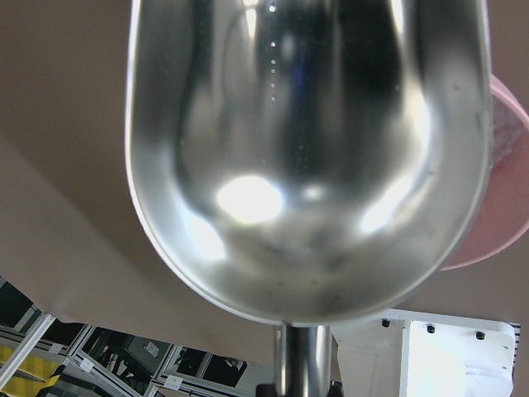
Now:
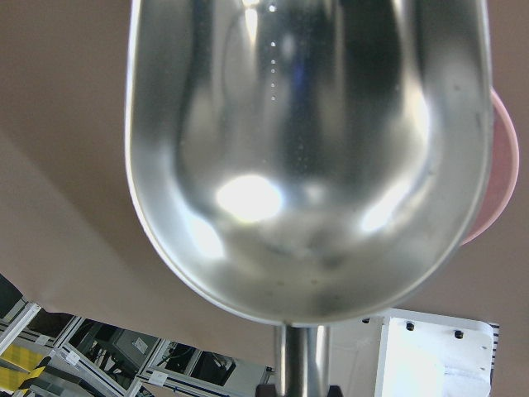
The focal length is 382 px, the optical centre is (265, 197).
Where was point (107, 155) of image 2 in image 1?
[123, 171]
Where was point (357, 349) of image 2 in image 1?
[377, 352]
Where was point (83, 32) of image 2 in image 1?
[97, 53]
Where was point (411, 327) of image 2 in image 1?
[431, 330]
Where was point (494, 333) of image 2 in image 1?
[516, 333]
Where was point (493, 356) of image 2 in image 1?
[515, 355]
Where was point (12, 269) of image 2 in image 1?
[26, 281]
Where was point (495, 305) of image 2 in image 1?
[516, 306]
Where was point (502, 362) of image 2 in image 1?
[522, 361]
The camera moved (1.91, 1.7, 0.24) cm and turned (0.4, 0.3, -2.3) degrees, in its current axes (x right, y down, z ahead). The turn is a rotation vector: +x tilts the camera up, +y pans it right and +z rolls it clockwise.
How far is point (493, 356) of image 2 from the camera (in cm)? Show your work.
Match in image 1: (515, 355)
Lens distortion: small
With the camera's turn undone = (515, 355) rotated by (-0.4, -0.3, 2.3) degrees = (506, 367)
Parallax in x = 506 - 493 = 13 px
Pixels from centre = 506 - 265 = 241 px
Depth = (focal length * move right - pixels from centre * move ahead) / parallax = (382 * 1.91 - 241 * 0.24) / 13 = (729.62 - 57.84) / 13 = 671.78 / 13 = 51.7 cm
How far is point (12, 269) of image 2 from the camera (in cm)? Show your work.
Match in image 1: (26, 281)
Lens distortion: small
With the camera's turn undone = (26, 281) rotated by (-0.4, -0.3, 2.3) degrees = (20, 274)
Parallax in x = 20 - 12 = 8 px, too small to triangulate
Depth ~ 107.6 cm
